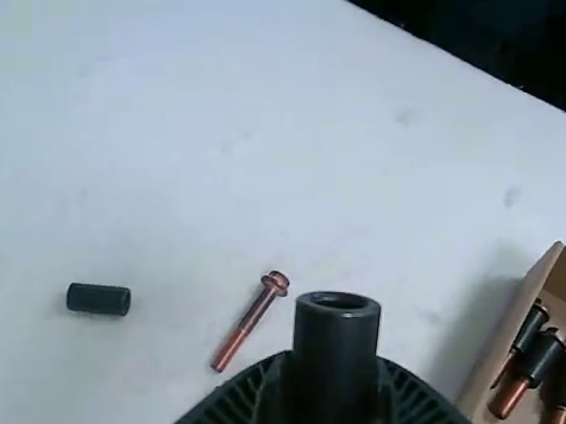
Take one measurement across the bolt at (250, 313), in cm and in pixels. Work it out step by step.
Physical span ≈ 7.1 cm
Edges: (212, 360), (284, 274)
Span in the image = √((284 − 212)² + (360 − 274)²) = 112 px
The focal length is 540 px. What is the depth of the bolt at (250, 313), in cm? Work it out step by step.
Distance from the camera = focal length × physical span ÷ span in the image = 540 × 7.1 ÷ 112 = 34.2 cm
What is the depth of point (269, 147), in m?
0.414
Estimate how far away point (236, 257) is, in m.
0.367
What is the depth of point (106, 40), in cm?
44.3
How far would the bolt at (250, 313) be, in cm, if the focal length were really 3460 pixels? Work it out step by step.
Distance from the camera = focal length × physical span ÷ span in the image = 3460 × 7.1 ÷ 112 = 219.3 cm
